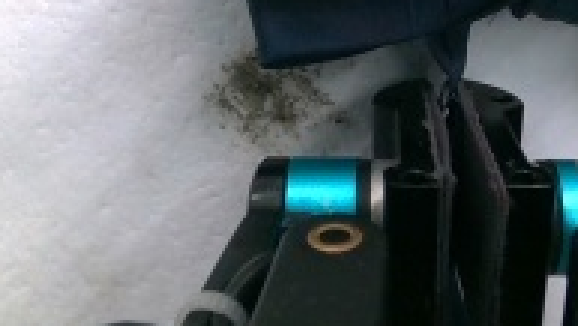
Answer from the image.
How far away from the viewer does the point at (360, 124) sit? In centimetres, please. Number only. 11.3
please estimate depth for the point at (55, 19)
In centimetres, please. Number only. 11.8
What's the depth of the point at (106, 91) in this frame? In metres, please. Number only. 0.117
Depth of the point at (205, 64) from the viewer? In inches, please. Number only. 4.6
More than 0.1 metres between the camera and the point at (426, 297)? no
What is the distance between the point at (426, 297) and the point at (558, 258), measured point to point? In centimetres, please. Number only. 1.7
